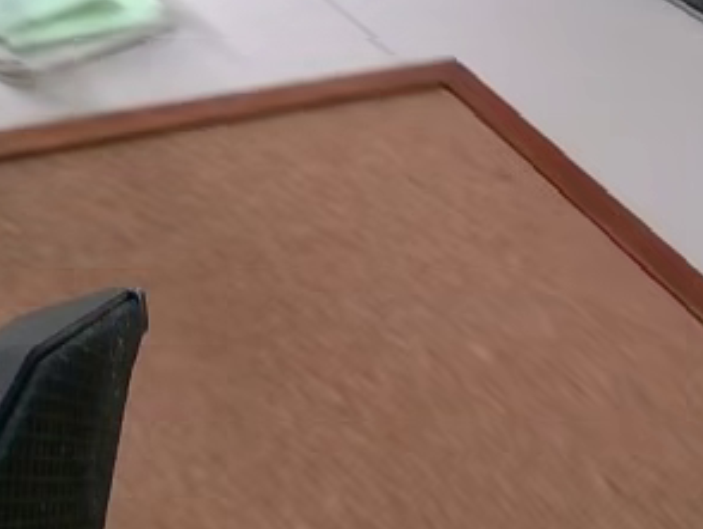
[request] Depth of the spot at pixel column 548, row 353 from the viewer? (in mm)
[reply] ~296mm
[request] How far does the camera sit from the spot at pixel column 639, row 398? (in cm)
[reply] ~28.6cm
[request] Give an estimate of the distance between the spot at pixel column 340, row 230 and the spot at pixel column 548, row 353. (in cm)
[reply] ~8.3cm
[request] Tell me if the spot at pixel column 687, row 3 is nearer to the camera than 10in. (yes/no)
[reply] no
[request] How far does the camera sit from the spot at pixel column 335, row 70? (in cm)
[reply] ~44.4cm
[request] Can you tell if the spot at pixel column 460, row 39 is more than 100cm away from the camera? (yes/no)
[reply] no
